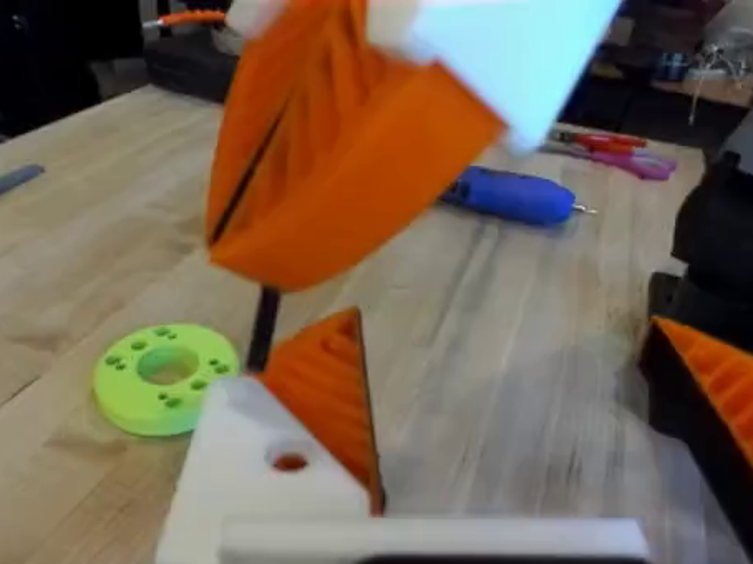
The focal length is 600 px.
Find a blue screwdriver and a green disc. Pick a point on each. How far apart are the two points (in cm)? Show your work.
Blue screwdriver: at (513, 196), depth ≈ 59.4 cm
Green disc: at (165, 374), depth ≈ 39.7 cm
Difference across the image ≈ 31.6 cm
Depth difference = 59.4 − 39.7 = 19.7 cm
Total distance = √(difference across the image² + depth difference²) = √(31.6² + 19.7²) = 37.2 cm
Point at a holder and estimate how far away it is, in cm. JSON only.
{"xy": [128, 395], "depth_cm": 35.8}
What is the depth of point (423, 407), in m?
0.40
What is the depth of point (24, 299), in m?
0.46
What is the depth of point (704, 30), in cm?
184.6
